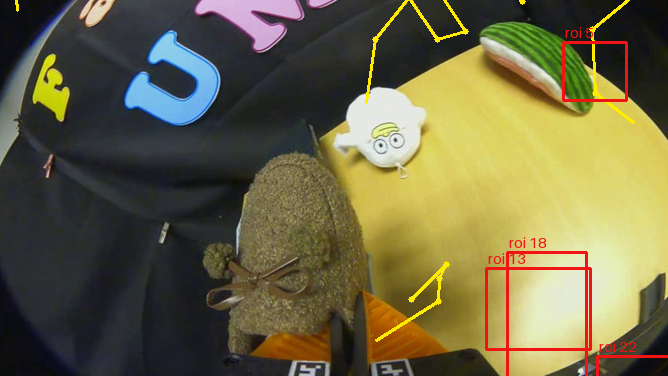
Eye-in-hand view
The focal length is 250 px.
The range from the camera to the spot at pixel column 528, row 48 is 25.6 centimetres.
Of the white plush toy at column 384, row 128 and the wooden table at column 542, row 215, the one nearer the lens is the wooden table.
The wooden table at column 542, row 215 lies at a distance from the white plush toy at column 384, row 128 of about 33.1 centimetres.
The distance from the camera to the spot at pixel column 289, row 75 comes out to 68.9 centimetres.
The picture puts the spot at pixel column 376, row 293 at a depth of 41.6 centimetres.
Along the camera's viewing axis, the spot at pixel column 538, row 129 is 32.7 centimetres out.
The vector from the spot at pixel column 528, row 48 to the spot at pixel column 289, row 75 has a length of 64.4 centimetres.
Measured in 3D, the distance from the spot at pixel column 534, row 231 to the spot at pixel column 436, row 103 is 39.6 centimetres.
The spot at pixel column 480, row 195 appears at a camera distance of 36.8 centimetres.
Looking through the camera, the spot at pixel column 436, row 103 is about 52.4 centimetres away.
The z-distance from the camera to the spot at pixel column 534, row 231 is 27.8 centimetres.
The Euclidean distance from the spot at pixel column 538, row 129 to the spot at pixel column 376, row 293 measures 46.1 centimetres.
